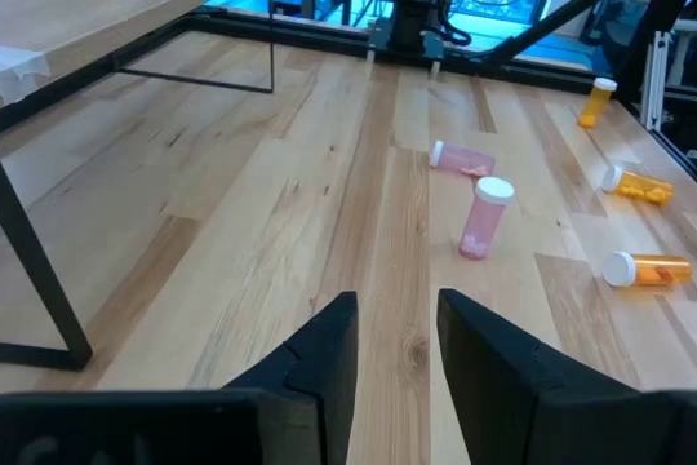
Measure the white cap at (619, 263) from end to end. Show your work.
Actual size ~ 2.6 cm
Edges: (619, 252), (619, 286)
Apparent size = 286 - 252 = 34 px
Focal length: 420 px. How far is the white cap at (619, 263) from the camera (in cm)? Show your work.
Distance from the camera = focal length * actual size / apparent size = 420 * 2.6 / 34 = 32.1 cm
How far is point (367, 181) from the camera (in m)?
0.399
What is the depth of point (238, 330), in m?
0.251
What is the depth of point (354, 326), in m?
0.087
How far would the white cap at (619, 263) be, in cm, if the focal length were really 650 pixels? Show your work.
Distance from the camera = focal length * actual size / apparent size = 650 * 2.6 / 34 = 49.7 cm
